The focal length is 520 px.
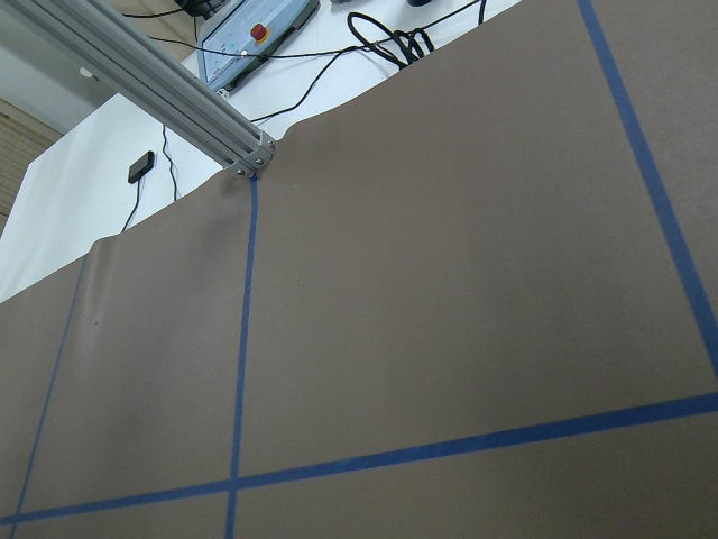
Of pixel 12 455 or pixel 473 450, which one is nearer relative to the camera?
pixel 473 450

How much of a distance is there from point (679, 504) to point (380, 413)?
0.21m

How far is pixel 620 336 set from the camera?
1.091ft

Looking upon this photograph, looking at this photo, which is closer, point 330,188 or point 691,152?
point 691,152

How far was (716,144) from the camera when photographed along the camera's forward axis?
0.34 metres

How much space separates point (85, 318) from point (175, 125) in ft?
1.19

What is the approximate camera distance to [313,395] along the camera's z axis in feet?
1.51

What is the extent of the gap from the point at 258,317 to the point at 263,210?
0.14 metres

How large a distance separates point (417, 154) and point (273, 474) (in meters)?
0.32

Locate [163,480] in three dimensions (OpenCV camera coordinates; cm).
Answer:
(-20.1, 21.8, 53.0)

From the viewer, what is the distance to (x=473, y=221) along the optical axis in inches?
17.07

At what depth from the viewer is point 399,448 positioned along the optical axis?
15.40 inches

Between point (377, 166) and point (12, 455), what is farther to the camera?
point (12, 455)

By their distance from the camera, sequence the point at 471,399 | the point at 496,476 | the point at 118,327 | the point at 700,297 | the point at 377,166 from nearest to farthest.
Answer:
1. the point at 700,297
2. the point at 496,476
3. the point at 471,399
4. the point at 377,166
5. the point at 118,327

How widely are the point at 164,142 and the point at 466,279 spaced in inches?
35.42

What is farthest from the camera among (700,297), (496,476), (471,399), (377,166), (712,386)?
(377,166)

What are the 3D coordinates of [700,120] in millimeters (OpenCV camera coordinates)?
(236, -102, 357)

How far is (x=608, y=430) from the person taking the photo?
1.033 feet

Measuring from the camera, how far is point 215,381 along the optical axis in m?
0.54

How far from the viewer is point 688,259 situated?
0.33 meters

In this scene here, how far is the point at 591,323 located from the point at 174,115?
471 millimetres

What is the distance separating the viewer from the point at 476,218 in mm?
434

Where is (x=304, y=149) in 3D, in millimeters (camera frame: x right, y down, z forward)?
(-65, -140, 614)
